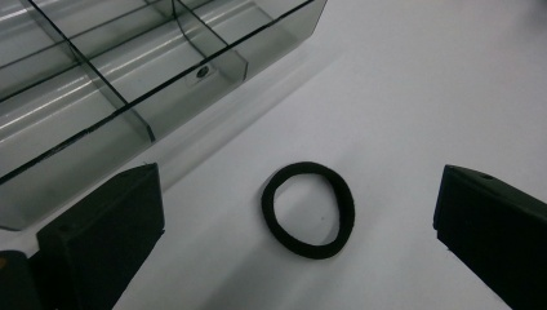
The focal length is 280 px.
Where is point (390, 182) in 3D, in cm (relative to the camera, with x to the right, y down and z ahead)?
(6.9, 1.6, 16.6)

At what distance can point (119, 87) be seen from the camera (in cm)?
15.2

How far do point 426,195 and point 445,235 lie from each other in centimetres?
10.6

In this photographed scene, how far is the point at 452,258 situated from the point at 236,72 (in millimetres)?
156

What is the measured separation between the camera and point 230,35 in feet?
0.599

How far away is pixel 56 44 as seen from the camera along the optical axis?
152mm

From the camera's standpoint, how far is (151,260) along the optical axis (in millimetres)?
127

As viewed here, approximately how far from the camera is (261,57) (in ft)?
0.516

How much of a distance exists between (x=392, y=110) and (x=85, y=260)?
18.5cm

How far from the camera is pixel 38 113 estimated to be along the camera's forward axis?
13.8 cm

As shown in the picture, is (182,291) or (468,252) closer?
(468,252)

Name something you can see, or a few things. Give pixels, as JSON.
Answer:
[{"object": "ring", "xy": [308, 208]}]

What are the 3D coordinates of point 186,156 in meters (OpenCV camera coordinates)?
(-0.047, 0.001, 0.149)

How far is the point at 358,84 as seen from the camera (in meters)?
0.192

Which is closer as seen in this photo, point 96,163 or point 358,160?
point 96,163

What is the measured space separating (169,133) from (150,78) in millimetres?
36

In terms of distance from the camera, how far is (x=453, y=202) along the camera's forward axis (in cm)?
7.0

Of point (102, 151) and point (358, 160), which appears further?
point (358, 160)
